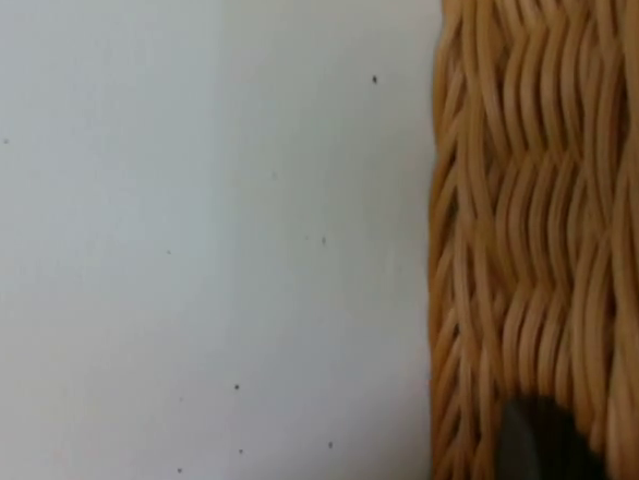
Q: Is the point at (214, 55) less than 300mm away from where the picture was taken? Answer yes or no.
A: Yes.
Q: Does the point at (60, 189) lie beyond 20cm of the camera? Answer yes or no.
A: No.
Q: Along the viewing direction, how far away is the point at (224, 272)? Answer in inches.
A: 4.9in.
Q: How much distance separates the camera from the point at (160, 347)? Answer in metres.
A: 0.120m.
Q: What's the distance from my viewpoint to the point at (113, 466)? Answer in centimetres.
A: 11.3cm.
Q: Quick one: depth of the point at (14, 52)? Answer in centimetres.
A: 10.3cm.
